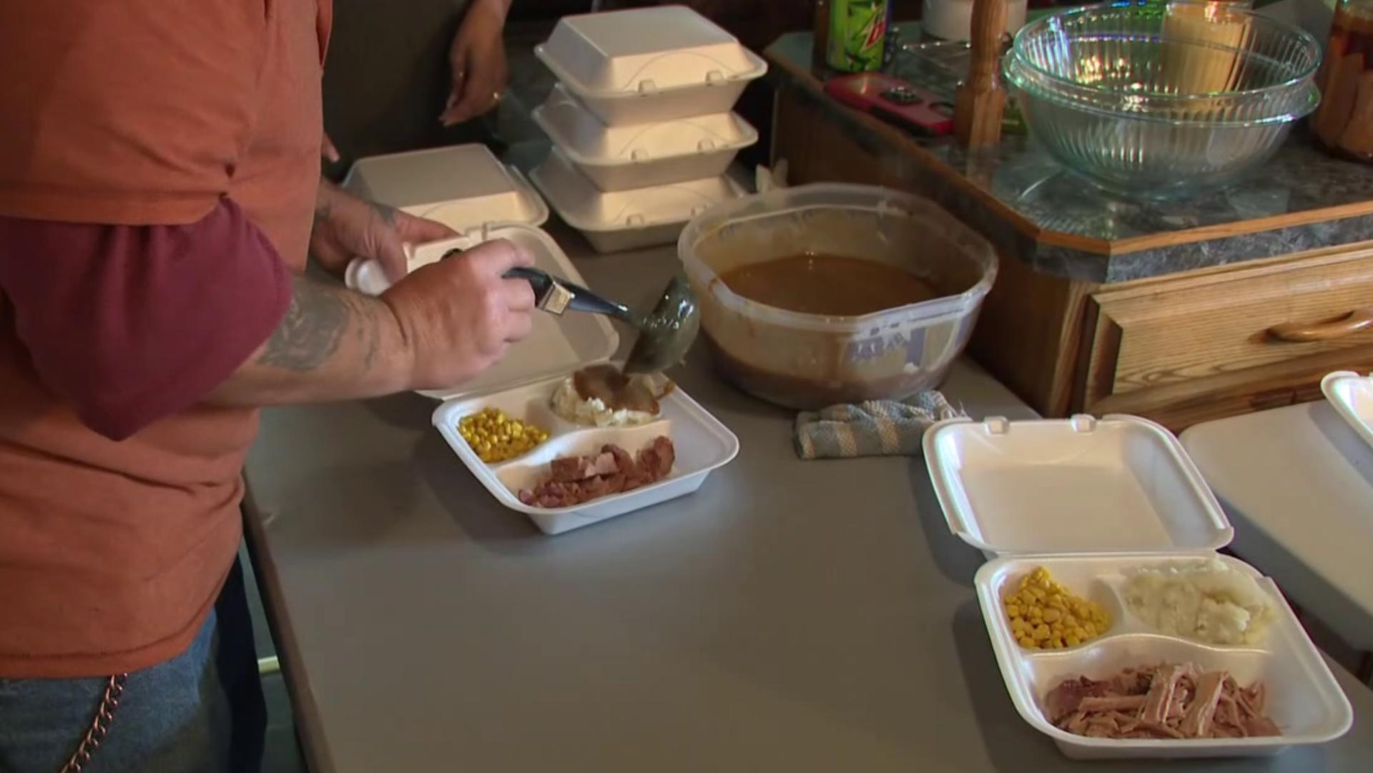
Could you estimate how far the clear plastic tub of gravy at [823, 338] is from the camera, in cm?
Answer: Depth: 155.9 centimeters.
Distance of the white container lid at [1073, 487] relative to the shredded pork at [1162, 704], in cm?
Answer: Best guess: 27.2 centimeters.
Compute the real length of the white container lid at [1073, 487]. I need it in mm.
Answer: That's around 229 millimeters.
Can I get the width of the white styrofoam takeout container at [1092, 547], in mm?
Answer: Maybe 219 millimeters.
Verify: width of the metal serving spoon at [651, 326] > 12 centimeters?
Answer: No.
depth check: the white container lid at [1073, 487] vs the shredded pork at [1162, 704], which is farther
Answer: The white container lid, it's more distant.
